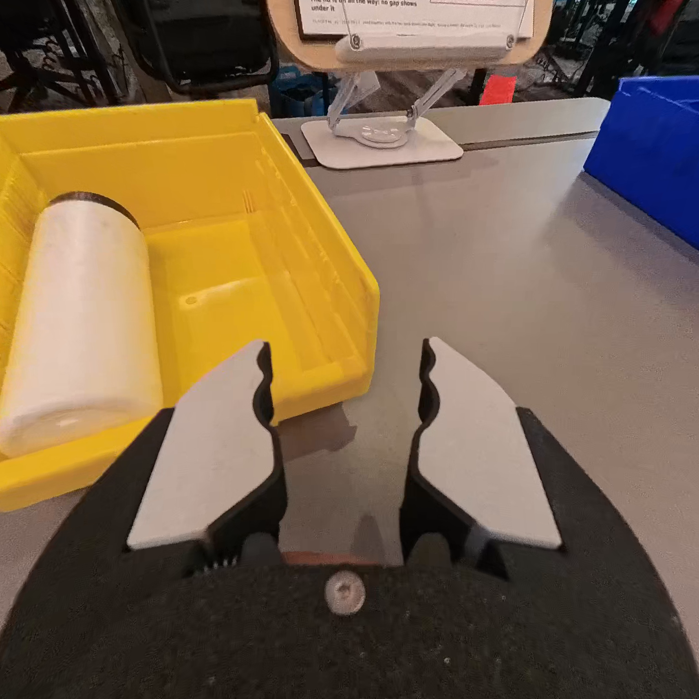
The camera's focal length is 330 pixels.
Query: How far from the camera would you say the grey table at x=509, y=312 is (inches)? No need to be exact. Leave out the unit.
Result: 12
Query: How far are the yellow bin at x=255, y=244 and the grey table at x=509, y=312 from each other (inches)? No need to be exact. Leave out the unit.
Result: 10
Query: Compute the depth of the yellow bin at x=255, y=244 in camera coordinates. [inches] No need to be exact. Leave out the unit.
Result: 14
